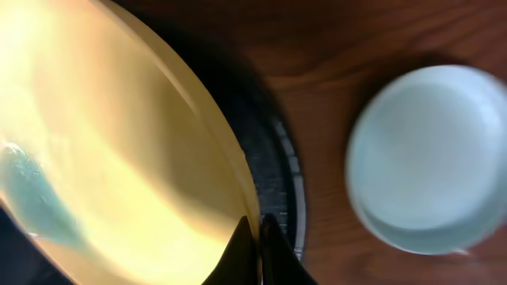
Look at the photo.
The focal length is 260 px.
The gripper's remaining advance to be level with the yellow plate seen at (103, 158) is 4.5 cm.
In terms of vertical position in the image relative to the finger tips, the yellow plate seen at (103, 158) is further up.
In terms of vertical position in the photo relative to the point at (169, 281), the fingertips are further up.
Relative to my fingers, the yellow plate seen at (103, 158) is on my left.
